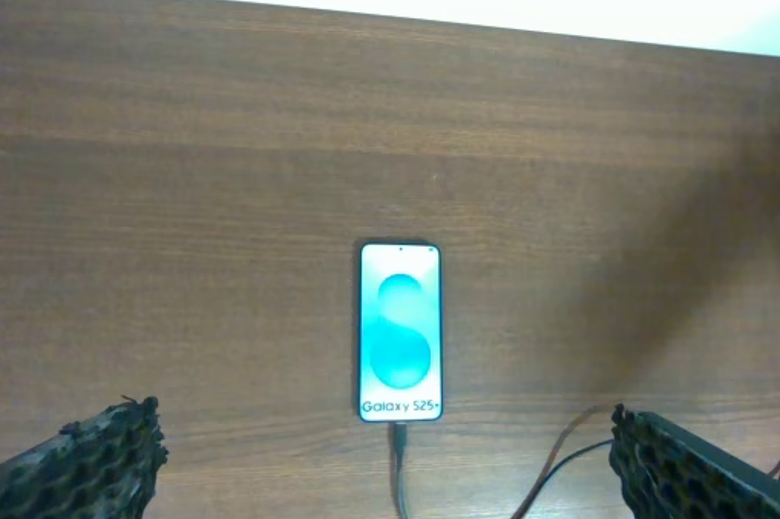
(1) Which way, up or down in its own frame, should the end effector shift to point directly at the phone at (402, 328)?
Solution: Move down.
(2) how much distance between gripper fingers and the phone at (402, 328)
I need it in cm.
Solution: About 35.4 cm straight-line.
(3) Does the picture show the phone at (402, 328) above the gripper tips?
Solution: Yes.
